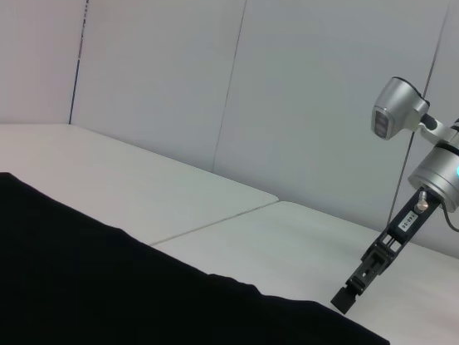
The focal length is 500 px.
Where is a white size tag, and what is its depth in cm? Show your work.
Position in the image: (412, 216)
Edge pixels: (402, 228), (414, 213)
Size in the image = √((414 − 402)² + (228 − 213)²) = 19 px
Physical size ≈ 1.9 cm
Distance from the camera = focal length × physical size ÷ size in the image = 500 × 1.9 ÷ 19 = 50.0 cm
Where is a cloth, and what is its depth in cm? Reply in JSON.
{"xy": [84, 287], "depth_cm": 47.8}
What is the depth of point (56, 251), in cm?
53.6
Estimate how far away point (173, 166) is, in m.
0.98
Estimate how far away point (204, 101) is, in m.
0.98
